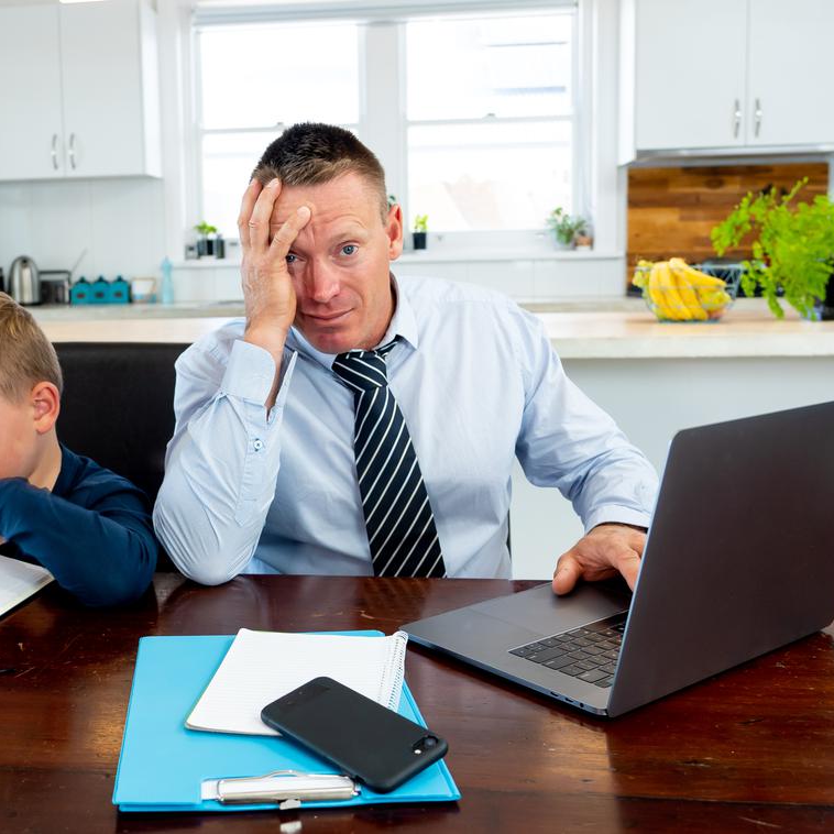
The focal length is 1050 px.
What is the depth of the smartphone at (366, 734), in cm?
77.1
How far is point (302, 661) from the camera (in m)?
0.903
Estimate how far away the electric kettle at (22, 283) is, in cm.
495.3
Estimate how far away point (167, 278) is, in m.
4.996
